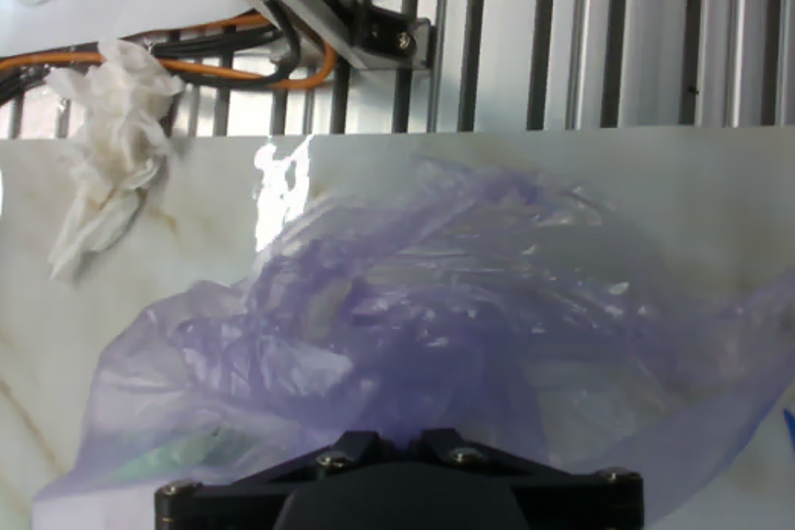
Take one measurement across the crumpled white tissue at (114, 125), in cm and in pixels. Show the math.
Actual size: about 12.6 cm
Opposite edges: (113, 41), (116, 241)
Size in the image = sqrt((116 - 113)^2 + (241 - 41)^2) = 200 px
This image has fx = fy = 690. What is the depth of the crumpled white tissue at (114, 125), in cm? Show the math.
Distance from the camera = focal length * actual size / size in the image = 690 * 12.6 / 200 = 43.5 cm
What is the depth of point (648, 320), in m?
0.327
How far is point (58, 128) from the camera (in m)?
0.466
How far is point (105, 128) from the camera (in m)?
0.428
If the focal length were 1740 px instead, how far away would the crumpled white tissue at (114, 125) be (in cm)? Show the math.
Distance from the camera = focal length * actual size / size in the image = 1740 * 12.6 / 200 = 109.6 cm
